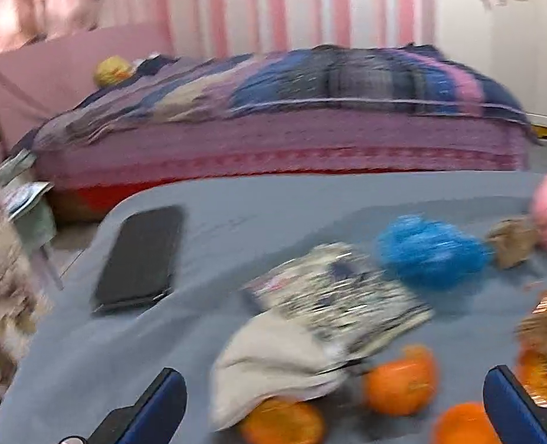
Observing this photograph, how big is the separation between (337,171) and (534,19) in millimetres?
2089

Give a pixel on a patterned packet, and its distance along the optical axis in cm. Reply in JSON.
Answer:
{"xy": [339, 296], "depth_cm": 26.2}

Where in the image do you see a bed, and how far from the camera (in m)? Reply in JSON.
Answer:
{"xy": [286, 131], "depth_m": 1.206}

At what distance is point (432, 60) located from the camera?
1.506m

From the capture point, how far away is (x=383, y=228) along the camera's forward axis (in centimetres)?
33.9

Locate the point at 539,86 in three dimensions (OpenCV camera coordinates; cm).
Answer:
(184.8, -107.6, 200.0)

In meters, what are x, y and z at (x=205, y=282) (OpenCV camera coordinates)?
(-0.060, 0.050, 0.308)

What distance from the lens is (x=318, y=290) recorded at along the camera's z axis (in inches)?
10.69

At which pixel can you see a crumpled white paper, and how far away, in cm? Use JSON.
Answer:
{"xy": [268, 367], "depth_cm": 20.8}

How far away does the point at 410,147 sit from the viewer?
3.731 ft

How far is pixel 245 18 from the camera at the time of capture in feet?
9.258

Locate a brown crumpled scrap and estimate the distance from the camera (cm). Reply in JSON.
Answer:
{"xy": [513, 243], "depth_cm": 27.1}

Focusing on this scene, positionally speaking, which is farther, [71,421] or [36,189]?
[36,189]

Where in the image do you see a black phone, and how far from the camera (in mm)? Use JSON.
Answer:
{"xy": [141, 257], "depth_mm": 351}

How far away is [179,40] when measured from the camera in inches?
118.14

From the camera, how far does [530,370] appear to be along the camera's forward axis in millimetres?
184

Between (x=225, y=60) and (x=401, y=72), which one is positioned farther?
(x=225, y=60)

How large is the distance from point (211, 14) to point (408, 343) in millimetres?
3318

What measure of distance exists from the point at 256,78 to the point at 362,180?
100.9 cm

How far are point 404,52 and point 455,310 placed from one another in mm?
2208

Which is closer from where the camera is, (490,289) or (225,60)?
(490,289)

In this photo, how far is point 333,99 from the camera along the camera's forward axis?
1130 millimetres

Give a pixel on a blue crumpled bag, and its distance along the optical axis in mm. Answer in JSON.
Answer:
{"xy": [428, 252], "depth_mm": 264}
